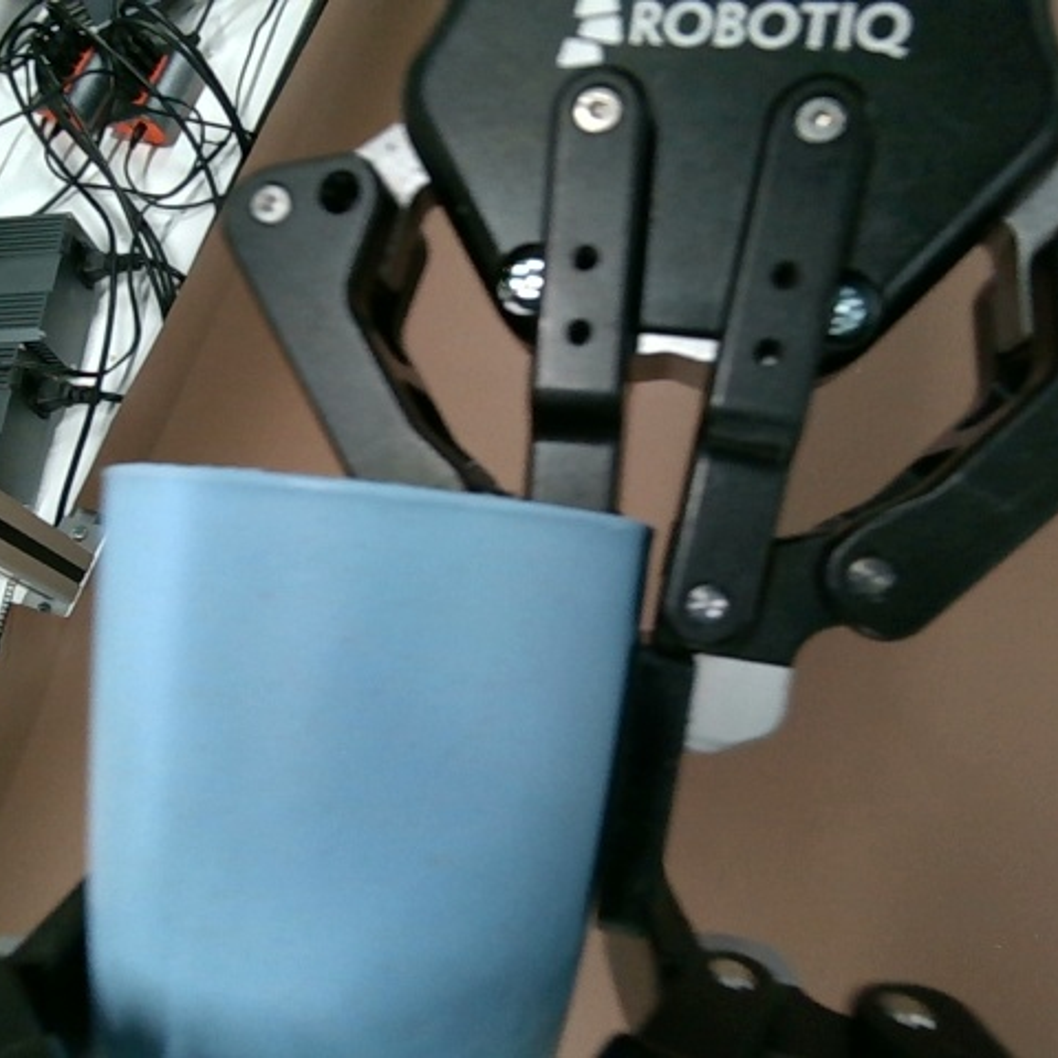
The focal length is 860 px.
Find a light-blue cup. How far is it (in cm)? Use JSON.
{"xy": [358, 688], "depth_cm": 9.3}
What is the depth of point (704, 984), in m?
0.11
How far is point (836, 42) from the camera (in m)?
0.10
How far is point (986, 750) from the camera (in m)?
0.43
